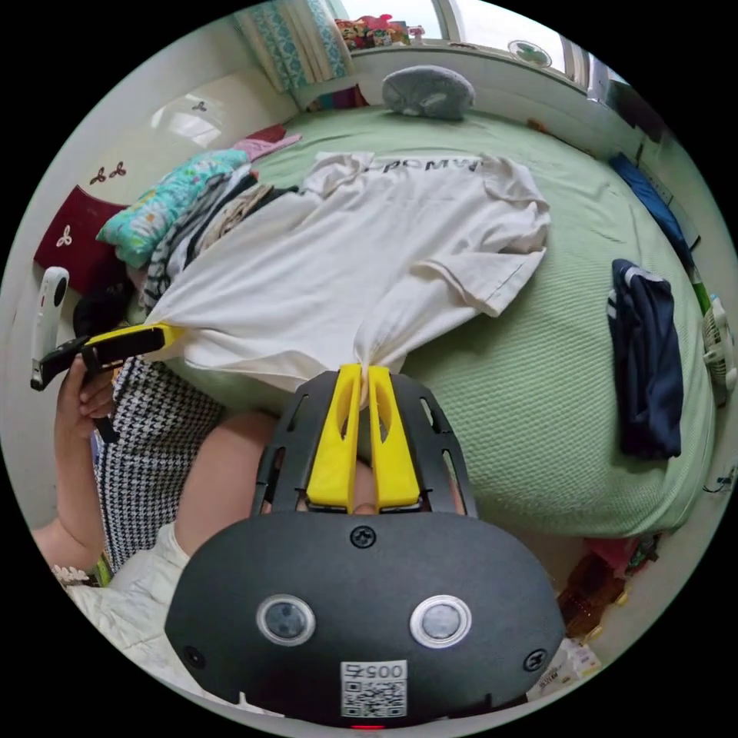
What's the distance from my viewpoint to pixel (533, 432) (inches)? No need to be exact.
8 in
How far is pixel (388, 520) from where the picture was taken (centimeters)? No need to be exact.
5 cm
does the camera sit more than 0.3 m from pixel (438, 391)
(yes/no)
no
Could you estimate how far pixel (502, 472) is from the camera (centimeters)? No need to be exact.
19 cm
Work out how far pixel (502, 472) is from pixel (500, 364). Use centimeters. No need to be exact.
12 cm
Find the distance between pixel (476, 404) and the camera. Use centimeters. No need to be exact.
21 cm
